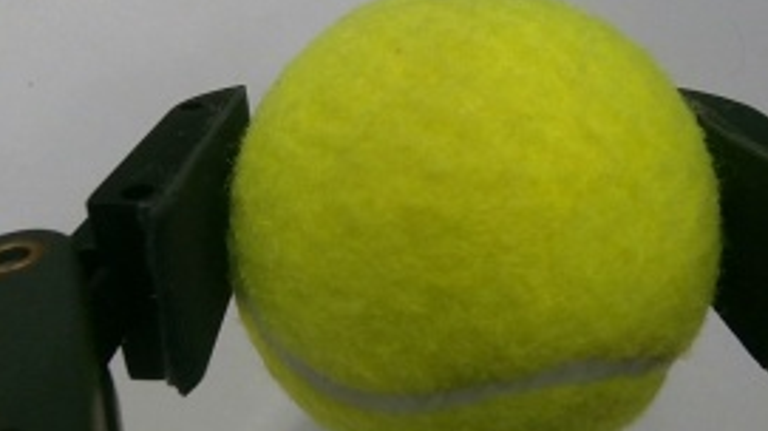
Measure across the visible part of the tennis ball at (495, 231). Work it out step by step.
Real span ~ 6.7 cm
Edges: (233, 231), (718, 231)
Apparent span = 718 - 233 = 485 px
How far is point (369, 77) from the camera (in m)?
0.076
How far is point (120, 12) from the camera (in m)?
0.229
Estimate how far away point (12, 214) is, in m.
0.182
